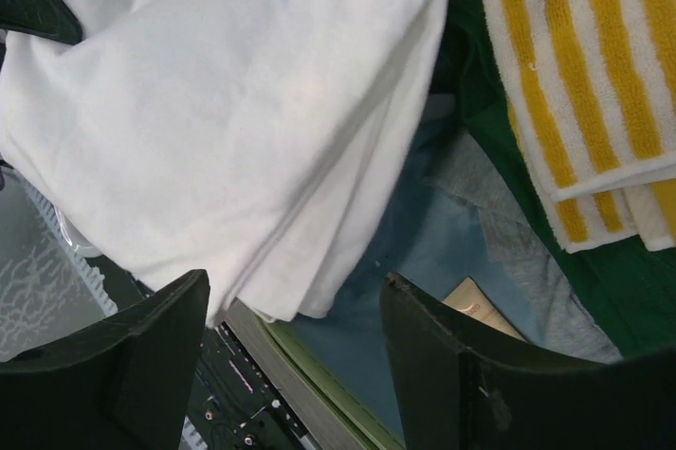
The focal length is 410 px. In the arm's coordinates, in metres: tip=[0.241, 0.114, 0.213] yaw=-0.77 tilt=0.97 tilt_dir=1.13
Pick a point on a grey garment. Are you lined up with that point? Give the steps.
Grey garment: at (465, 174)
Spot straight below the gripper: (398, 256)
Error right in the picture ≈ 0.053 m
Error up in the picture ≈ 0.056 m
Picture right, in the arm's axes = (cos(yaw), sin(yaw)) = (cos(-0.77), sin(-0.77)) = (0.718, -0.696)
Picture up, in the arm's axes = (-sin(yaw), cos(yaw)) = (0.696, 0.718)
Move = error right × picture right + error up × picture up = 0.053 × (0.718, -0.696) + 0.056 × (0.696, 0.718) = (0.077, 0.003) m
Goal = tip + move = (0.241, 0.114) + (0.077, 0.003) = (0.318, 0.117) m
Length of the move = √(0.077² + 0.003²) = 0.077 m
Lined up (within 0.02 m)? 0.077 ≥ 0.02, so no
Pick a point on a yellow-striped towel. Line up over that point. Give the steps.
Yellow-striped towel: at (601, 56)
Spot straight below the gripper: (398, 256)
Error right in the picture ≈ 0.110 m
Error up in the picture ≈ 0.092 m
Picture right, in the arm's axes = (cos(yaw), sin(yaw)) = (cos(-0.77), sin(-0.77)) = (0.718, -0.696)
Picture up, in the arm's axes = (-sin(yaw), cos(yaw)) = (0.696, 0.718)
Move = error right × picture right + error up × picture up = 0.110 × (0.718, -0.696) + 0.092 × (0.696, 0.718) = (0.143, -0.011) m
Goal = tip + move = (0.241, 0.114) + (0.143, -0.011) = (0.384, 0.103) m
Length of the move = √(0.143² + (-0.011)²) = 0.143 m
Lined up before the move (within 0.02 m)? 0.143 ≥ 0.02, so no
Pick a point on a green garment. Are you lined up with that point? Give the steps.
Green garment: at (640, 290)
Spot straight below the gripper: (398, 256)
Error right in the picture ≈ 0.139 m
Error up in the picture ≈ -0.013 m
Picture right, in the arm's axes = (cos(yaw), sin(yaw)) = (cos(-0.77), sin(-0.77)) = (0.718, -0.696)
Picture up, in the arm's axes = (-sin(yaw), cos(yaw)) = (0.696, 0.718)
Move = error right × picture right + error up × picture up = 0.139 × (0.718, -0.696) + (-0.013) × (0.696, 0.718) = (0.091, -0.106) m
Goal = tip + move = (0.241, 0.114) + (0.091, -0.106) = (0.332, 0.008) m
Length of the move = √(0.091² + (-0.106)²) = 0.140 m
Lined up (within 0.02 m)? 0.140 ≥ 0.02, so no
